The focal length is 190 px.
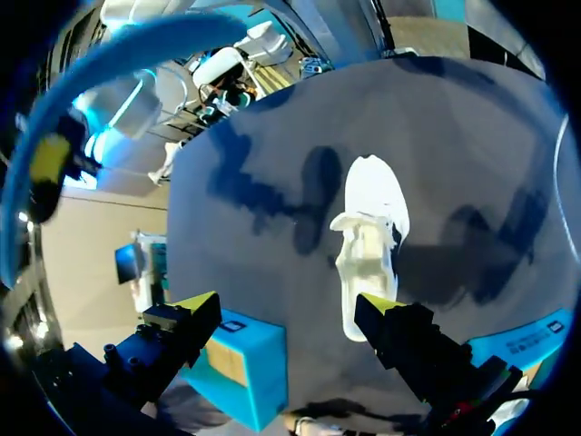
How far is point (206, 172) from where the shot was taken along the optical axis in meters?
0.615

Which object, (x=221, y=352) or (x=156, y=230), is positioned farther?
(x=156, y=230)

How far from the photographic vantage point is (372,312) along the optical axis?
3.20 inches

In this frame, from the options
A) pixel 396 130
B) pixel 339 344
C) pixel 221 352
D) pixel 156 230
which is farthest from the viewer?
pixel 156 230

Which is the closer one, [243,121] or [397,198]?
[397,198]

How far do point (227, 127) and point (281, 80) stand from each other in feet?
4.603

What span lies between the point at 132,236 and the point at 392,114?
84.73 inches

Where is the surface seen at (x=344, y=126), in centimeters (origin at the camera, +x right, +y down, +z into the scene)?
(11.9, -20.5, 36.3)

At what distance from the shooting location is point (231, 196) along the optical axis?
527 mm

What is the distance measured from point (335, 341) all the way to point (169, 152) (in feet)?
6.593

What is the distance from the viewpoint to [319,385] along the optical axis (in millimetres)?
338

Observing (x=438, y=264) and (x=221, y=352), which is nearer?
(x=438, y=264)

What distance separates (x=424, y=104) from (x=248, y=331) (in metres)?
0.622

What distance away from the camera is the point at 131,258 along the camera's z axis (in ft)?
4.100

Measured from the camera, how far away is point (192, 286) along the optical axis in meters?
0.620

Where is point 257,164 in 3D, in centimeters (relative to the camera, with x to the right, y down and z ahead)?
(-8.3, -15.1, 48.5)

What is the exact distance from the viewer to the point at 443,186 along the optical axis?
0.831 ft

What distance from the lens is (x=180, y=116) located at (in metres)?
1.412

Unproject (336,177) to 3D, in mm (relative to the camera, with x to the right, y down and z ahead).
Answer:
(94, -89, 368)

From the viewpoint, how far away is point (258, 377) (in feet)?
0.981

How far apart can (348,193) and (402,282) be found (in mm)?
185

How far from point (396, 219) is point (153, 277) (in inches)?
68.91

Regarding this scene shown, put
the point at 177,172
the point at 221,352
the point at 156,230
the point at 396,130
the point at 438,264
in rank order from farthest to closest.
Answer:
the point at 156,230, the point at 177,172, the point at 221,352, the point at 396,130, the point at 438,264
